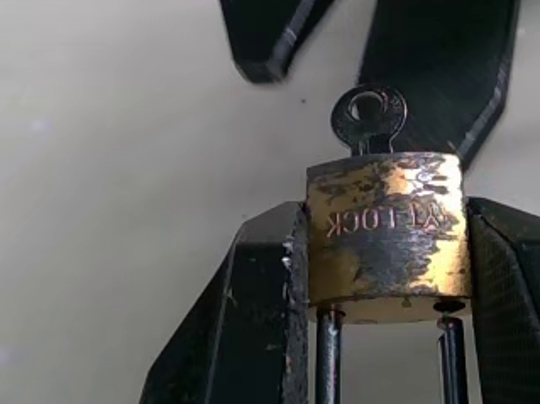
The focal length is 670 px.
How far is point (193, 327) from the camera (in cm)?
7.1
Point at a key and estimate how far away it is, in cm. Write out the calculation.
Pixel: (369, 117)
Endpoints: (330, 120), (405, 120)
Apparent size = 405 - 330 = 75 px
Actual size: about 1.2 cm
Distance from the camera = focal length * actual size / apparent size = 670 * 1.2 / 75 = 10.7 cm
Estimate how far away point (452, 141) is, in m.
0.114
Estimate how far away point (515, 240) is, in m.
0.079
